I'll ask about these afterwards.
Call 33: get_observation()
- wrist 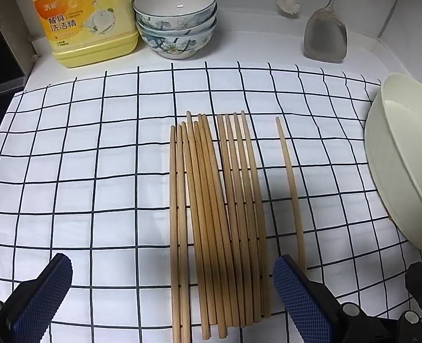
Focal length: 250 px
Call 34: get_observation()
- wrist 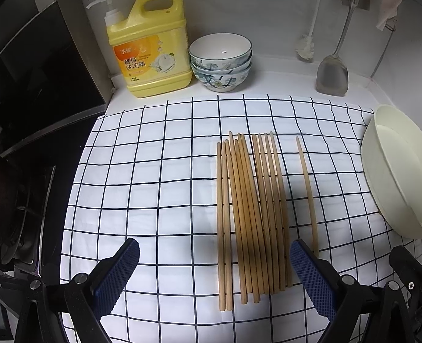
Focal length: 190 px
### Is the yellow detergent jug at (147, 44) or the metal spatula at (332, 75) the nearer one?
The yellow detergent jug.

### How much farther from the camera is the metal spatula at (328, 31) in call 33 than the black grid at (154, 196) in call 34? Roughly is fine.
91 millimeters.

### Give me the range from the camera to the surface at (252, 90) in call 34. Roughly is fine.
363 millimeters.

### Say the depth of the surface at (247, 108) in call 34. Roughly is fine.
320 millimeters.

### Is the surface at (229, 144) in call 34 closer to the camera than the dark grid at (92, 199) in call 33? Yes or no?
No.

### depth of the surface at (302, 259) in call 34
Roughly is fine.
86 millimeters.

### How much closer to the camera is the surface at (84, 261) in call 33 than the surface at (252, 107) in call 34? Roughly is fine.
110 millimeters.

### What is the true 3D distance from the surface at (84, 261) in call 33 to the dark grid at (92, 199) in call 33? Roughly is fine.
67 millimeters.

